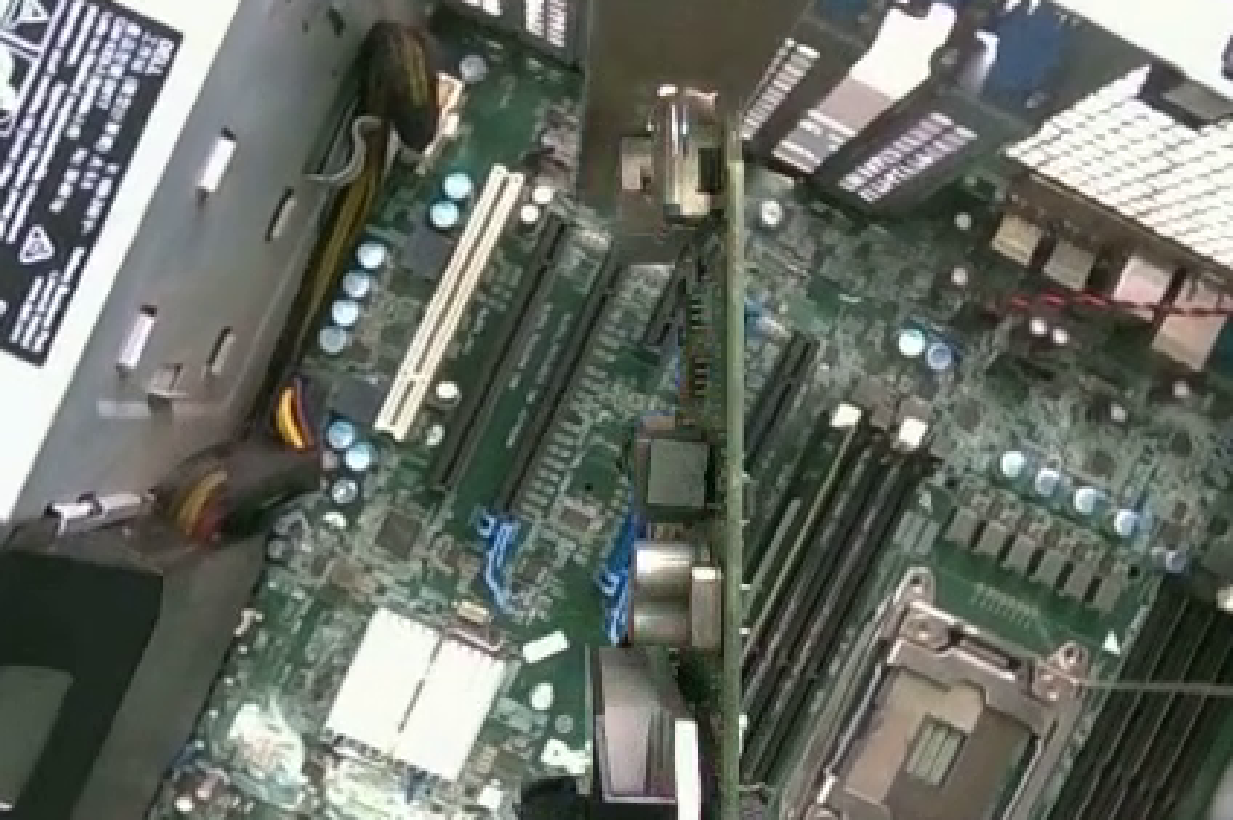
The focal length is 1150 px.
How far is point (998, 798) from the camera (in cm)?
36.3
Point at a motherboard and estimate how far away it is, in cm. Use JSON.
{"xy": [1025, 437], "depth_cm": 35.9}
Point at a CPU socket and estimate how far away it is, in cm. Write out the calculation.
Pixel: (940, 740)
Endpoints: (827, 700), (1038, 804)
Size in the image = √((1038 − 827)² + (804 − 700)²) = 235 px
Actual size ≈ 7.8 cm
Distance from the camera = focal length × actual size ÷ size in the image = 1150 × 7.8 ÷ 235 = 38.2 cm
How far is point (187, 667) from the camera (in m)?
0.288
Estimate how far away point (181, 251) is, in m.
0.231
